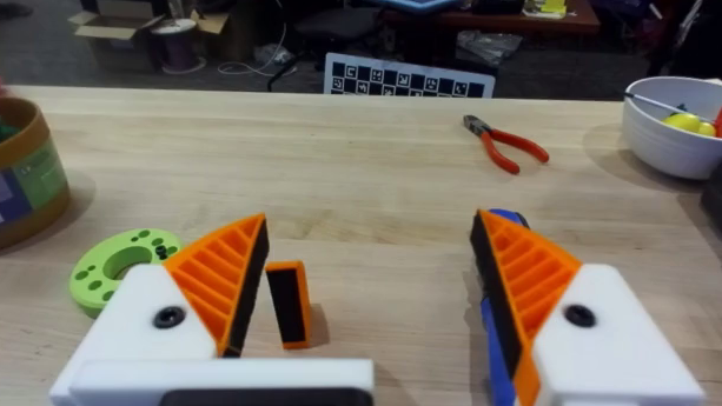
Who's closer to the camera, the spot at (14, 243) or the spot at (636, 182)? Format: JSON

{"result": "spot at (14, 243)"}

I'd like to know which is nearer the camera: the spot at (296, 204) or the spot at (225, 94). Format: JSON

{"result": "spot at (296, 204)"}

If you measured straight from the white bowl at (684, 122) to the spot at (296, 204) with a ruler, what would you get, in centimetres? Format: JSON

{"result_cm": 41.7}

Which one's nearer, the spot at (386, 104) or the spot at (491, 199)? Format: JSON

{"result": "spot at (491, 199)"}

camera to the white bowl at (684, 122) distance pls
Measure in centimetres. Format: JSON

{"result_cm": 44.9}

The spot at (84, 71) is how far from the spot at (636, 182), in centimetres? Format: JSON

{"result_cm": 358.5}

the depth at the spot at (84, 71), in centimetres? Format: JSON

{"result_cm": 308.0}

Checking: how far is the spot at (386, 104) from the spot at (14, 243), in centimetres? Format: JSON

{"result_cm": 45.7}

